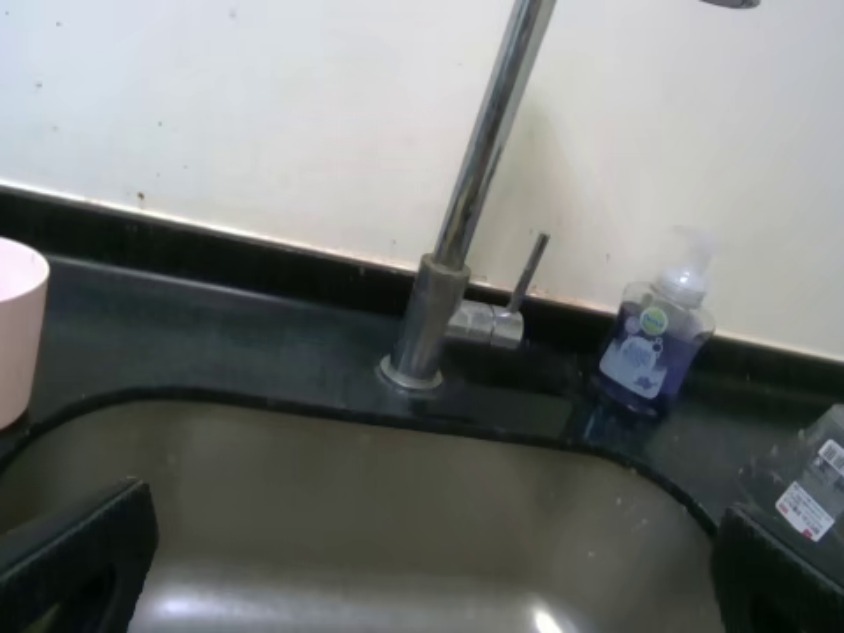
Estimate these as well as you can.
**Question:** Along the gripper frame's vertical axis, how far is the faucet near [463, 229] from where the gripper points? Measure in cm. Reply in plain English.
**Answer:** For the arm to point straight at the faucet near [463, 229], its up/down shift in the tool frame is 5.4 centimeters down.

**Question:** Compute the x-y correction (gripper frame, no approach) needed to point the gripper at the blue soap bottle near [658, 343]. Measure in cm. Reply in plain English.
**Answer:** You'd move 17.9 centimeters to the right and 16.8 centimeters down.

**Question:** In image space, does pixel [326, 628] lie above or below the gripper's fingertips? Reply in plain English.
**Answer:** Pixel [326, 628] appears below the gripper's fingertips in the 2D image.

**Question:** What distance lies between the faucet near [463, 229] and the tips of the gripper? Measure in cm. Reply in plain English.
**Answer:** Close to 30.0 centimeters.

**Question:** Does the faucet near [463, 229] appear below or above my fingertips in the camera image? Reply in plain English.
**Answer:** The faucet near [463, 229] appears above the fingertips in the camera image.

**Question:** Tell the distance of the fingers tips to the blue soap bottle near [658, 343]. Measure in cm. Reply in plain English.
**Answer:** Something like 42.0 centimeters.

